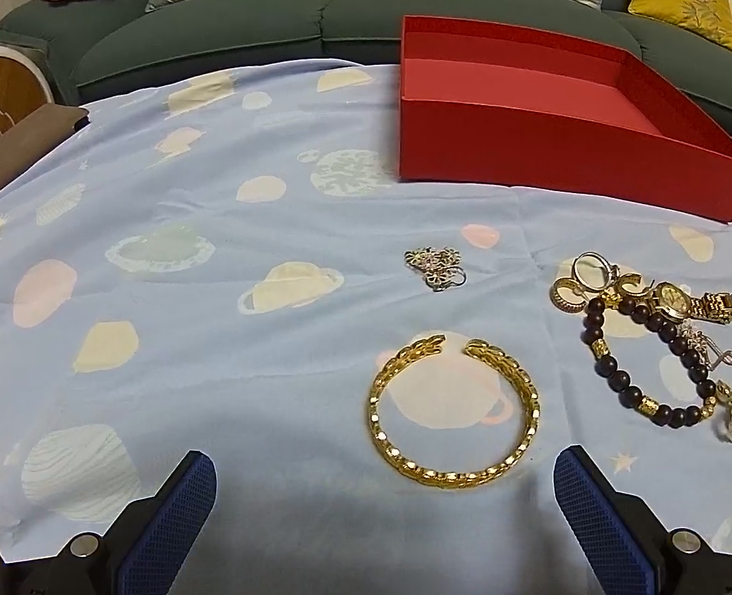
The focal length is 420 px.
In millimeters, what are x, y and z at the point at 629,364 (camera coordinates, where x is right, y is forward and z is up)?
(106, 146, -25)

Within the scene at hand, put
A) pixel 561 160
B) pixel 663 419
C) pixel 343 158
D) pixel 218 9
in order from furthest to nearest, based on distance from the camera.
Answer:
1. pixel 218 9
2. pixel 343 158
3. pixel 561 160
4. pixel 663 419

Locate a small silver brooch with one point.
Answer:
(437, 267)

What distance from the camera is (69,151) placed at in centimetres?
30.3

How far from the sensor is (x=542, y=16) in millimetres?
704

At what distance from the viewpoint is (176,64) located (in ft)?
2.66

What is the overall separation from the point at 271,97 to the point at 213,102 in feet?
0.18

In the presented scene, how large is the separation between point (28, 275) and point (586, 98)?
459mm

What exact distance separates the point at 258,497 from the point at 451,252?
131mm

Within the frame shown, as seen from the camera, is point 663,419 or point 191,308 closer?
point 663,419

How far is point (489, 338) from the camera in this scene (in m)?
0.16

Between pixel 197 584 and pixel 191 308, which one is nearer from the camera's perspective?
pixel 197 584

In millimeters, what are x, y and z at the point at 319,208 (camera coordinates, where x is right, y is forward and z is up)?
(-24, 216, 46)

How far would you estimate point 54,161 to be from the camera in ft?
0.98

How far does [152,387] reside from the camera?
14.7 centimetres

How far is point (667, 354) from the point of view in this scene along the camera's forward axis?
14.7cm

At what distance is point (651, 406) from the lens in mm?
128

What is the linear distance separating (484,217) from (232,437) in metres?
0.15

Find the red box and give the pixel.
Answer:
[562,153]

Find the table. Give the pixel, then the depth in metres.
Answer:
[248, 316], 0.169 metres

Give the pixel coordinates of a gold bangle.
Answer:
(456, 415)
